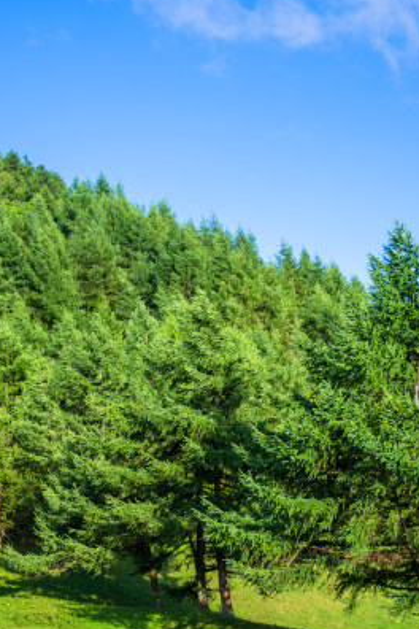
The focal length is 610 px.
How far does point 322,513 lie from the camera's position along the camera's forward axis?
64.8 feet

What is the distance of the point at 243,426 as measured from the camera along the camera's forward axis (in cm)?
2782

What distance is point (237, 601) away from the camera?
37.0 meters

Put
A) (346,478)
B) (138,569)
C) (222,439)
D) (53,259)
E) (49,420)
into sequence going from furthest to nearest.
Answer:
(53,259)
(49,420)
(138,569)
(222,439)
(346,478)

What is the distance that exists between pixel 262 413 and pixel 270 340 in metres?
36.1

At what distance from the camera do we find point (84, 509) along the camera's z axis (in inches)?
1286

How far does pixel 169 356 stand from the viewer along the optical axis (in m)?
33.0

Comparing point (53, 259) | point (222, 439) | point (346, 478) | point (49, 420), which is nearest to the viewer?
point (346, 478)

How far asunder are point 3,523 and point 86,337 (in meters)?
15.2

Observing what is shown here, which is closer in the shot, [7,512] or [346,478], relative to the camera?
[346,478]

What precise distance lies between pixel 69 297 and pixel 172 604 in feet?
164

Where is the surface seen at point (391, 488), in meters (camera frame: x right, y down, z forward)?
(6.04, 5.82, 19.41)

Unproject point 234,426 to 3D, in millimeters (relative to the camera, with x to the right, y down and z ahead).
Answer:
(1170, 5338, 28043)

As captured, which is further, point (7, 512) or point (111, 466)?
point (7, 512)

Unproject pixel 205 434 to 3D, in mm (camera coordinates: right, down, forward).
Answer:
(-164, 5751, 28266)

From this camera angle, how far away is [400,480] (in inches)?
738

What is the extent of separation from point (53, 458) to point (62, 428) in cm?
268

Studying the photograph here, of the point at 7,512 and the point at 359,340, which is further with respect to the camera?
the point at 7,512

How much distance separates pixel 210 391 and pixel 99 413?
1116cm

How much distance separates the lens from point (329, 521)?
19.8 m

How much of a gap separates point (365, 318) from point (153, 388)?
16.0 metres

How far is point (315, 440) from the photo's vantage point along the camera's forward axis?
2004 centimetres

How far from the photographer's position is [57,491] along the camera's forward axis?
123 ft
